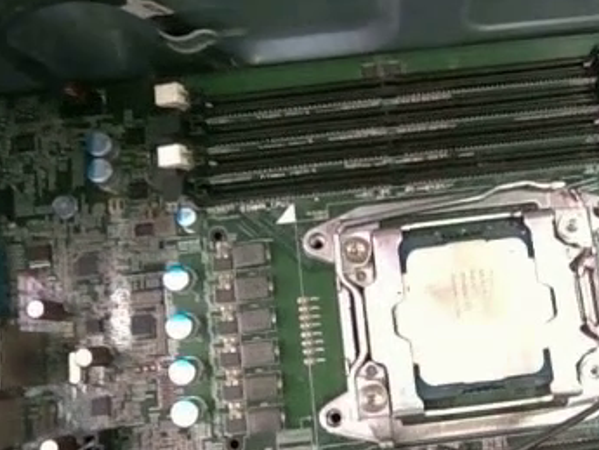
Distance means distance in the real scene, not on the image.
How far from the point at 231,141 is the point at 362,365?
0.280 feet

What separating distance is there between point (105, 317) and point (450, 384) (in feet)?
0.371

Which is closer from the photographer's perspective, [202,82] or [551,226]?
[551,226]

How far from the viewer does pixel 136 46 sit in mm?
223

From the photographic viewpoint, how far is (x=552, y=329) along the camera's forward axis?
0.208 m

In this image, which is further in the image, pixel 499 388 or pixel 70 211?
pixel 70 211

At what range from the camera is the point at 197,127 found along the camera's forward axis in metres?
0.227

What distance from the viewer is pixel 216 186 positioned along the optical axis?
23.0 cm

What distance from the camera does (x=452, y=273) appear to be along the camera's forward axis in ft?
0.702

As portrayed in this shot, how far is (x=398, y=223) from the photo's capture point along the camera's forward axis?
22.3 centimetres

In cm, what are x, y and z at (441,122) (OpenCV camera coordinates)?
(4.8, -3.5, 23.0)

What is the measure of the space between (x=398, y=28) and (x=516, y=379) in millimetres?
120

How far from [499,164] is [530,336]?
0.188 feet

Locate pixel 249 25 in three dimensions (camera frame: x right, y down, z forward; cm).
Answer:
(-1.6, -6.3, 22.1)

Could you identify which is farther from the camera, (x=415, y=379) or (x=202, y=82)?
(x=202, y=82)

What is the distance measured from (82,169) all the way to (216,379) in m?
0.084

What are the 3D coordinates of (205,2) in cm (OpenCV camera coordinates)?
(-2.7, -6.5, 20.6)

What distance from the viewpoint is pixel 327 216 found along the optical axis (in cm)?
22.9

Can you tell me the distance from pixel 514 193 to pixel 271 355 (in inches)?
3.71

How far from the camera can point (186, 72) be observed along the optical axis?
0.793 feet

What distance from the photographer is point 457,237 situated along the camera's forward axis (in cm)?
21.8
